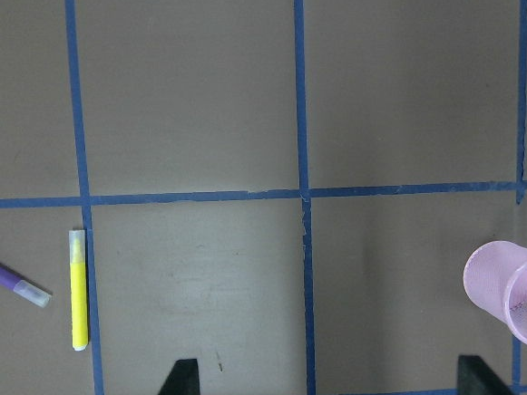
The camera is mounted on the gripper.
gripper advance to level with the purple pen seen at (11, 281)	11.6 inches
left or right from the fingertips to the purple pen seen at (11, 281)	Left
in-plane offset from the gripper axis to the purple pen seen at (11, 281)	12.6 inches left; 1.8 inches down
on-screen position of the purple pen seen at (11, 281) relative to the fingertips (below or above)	Above
